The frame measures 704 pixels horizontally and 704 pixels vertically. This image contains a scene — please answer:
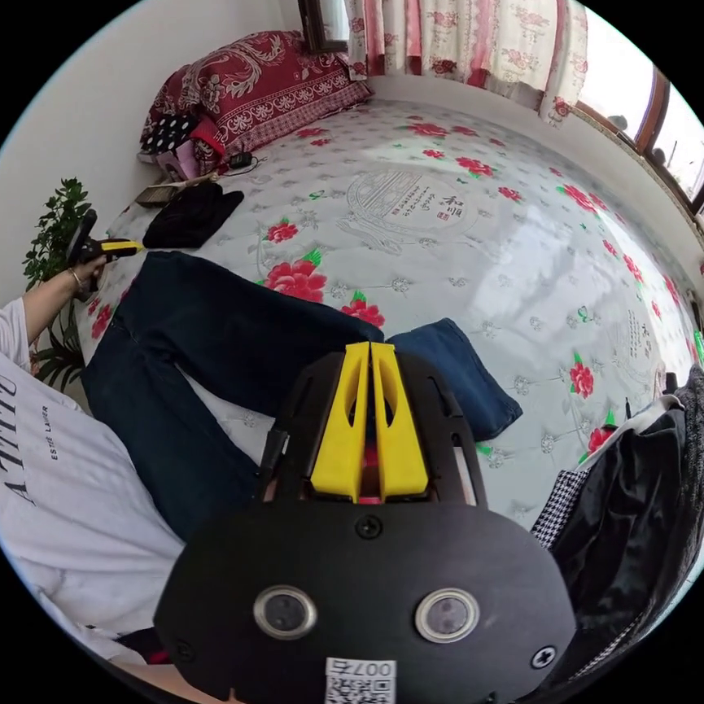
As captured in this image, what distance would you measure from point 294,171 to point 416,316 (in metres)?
0.826

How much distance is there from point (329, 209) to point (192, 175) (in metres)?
0.931

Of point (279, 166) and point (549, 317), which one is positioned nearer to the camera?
point (549, 317)

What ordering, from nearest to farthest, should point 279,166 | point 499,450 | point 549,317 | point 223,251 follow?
point 499,450, point 549,317, point 223,251, point 279,166

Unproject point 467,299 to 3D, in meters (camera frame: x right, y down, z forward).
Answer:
(0.273, -0.124, 0.488)

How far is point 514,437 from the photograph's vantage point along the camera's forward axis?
37.3cm

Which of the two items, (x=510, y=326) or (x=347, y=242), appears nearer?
(x=510, y=326)

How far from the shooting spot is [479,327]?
1.513ft

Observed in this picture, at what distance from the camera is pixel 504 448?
1.211 ft

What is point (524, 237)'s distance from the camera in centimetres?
55.0

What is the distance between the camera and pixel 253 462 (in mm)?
397

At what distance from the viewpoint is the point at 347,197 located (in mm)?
658

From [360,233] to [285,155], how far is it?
76.0cm

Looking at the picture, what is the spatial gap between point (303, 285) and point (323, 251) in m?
0.117

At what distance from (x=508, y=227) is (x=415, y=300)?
0.467 meters

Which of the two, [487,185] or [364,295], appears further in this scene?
[487,185]

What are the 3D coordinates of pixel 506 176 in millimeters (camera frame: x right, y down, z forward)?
(684, -790, 687)

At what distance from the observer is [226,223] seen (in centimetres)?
67.4

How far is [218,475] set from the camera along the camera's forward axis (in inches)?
15.48

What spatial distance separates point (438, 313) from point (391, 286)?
12.8 centimetres

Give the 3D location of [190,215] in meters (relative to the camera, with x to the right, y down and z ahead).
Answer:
(-0.600, -0.499, 0.629)

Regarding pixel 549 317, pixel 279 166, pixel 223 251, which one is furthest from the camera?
pixel 279 166

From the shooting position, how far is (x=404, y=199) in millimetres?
634
